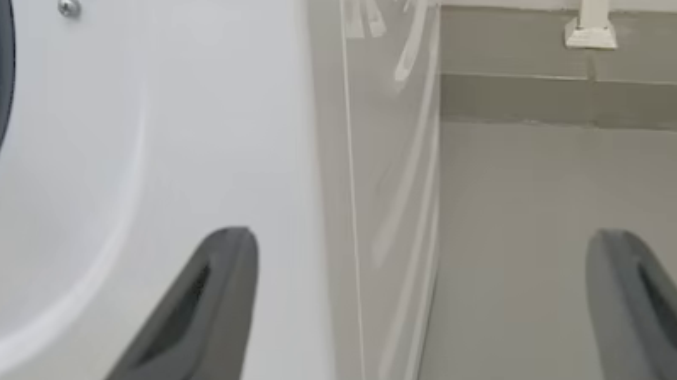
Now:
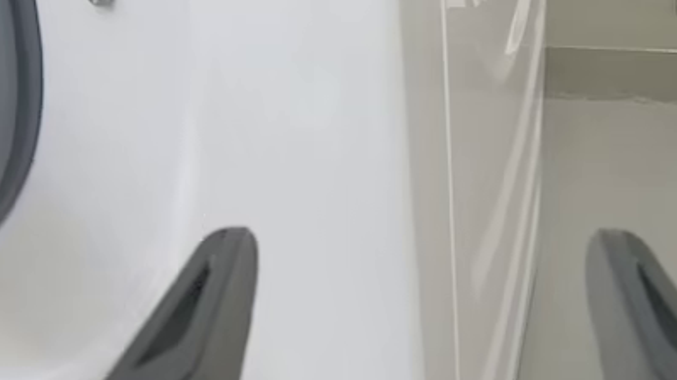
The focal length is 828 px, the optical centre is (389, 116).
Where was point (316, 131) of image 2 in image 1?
[242, 114]
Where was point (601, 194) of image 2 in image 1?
[500, 204]
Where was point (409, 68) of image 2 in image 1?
[314, 64]
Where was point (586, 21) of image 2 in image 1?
[479, 51]
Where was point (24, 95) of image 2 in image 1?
out of view
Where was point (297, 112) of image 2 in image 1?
[228, 99]
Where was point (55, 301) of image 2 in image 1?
[11, 273]
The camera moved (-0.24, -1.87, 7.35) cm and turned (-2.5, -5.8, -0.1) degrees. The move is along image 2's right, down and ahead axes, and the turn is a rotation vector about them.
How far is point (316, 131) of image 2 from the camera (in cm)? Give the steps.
Same point in image 1: (242, 114)
Lens distortion: small
With the camera's turn undone = (242, 114) rotated by (2.5, 5.8, 0.1) degrees = (327, 78)
Shift in y = 78 − 131 = -53 px
Pixels from centre = 78 − 116 = -38 px
Depth = (focal length × move down − pixels from centre × move ahead) ÷ shift = (828 × (-1.87) − (-38) × 7.35) ÷ (-53) = (-1548.36 − (-279.3)) ÷ (-53) = -1269.06 ÷ (-53) = 23.9 cm
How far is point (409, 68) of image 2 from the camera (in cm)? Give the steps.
Same point in image 1: (314, 64)
Lens distortion: small
With the camera's turn undone = (314, 64) rotated by (2.5, 5.8, 0.1) degrees = (398, 28)
Shift in y = 28 − 68 = -40 px
Pixels from centre = 28 − 116 = -88 px
Depth = (focal length × move down − pixels from centre × move ahead) ÷ shift = (828 × (-1.87) − (-88) × 7.35) ÷ (-40) = (-1548.36 − (-646.8)) ÷ (-40) = -901.56 ÷ (-40) = 22.5 cm
